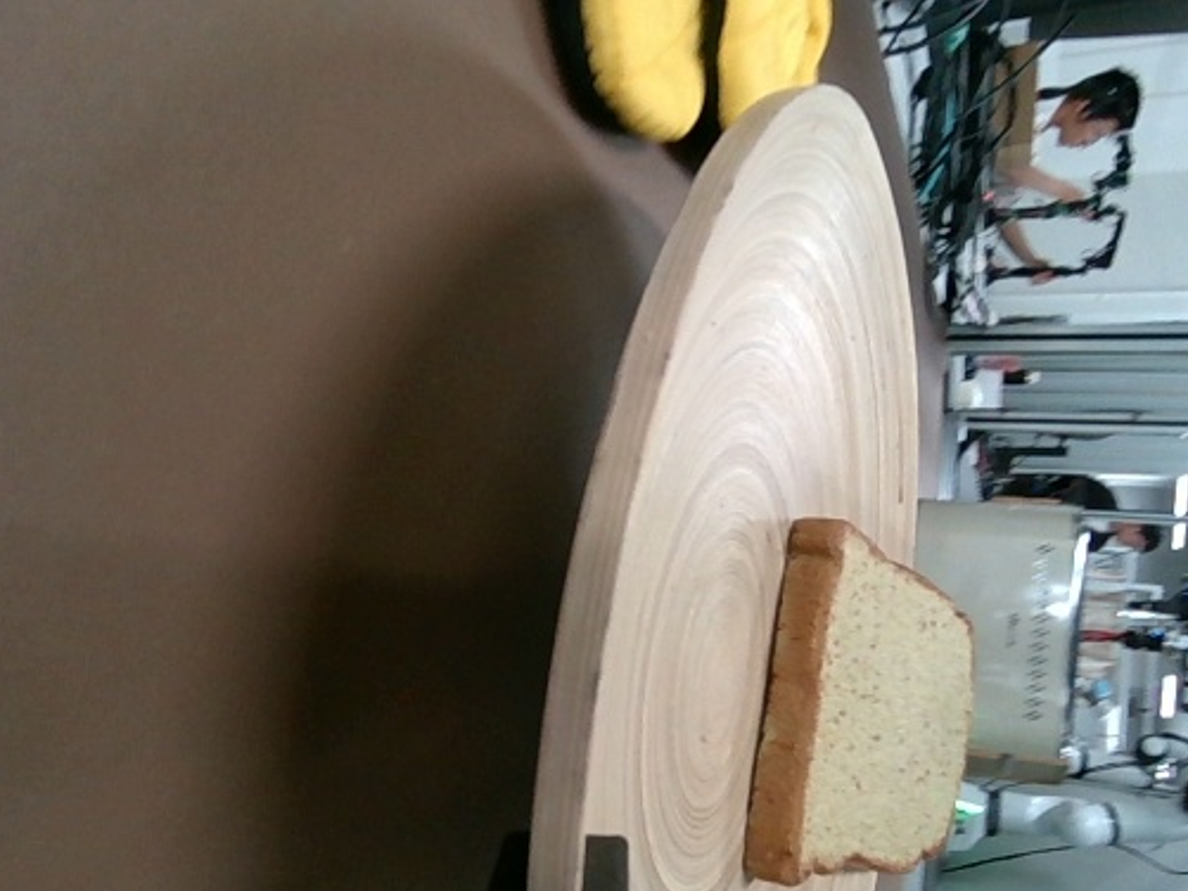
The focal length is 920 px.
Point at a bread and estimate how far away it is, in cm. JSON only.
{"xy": [869, 683], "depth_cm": 29.9}
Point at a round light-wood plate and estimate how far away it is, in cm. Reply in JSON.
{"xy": [764, 411], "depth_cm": 23.9}
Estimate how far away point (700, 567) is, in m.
0.22
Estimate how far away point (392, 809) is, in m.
0.17
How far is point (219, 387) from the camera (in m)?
0.13
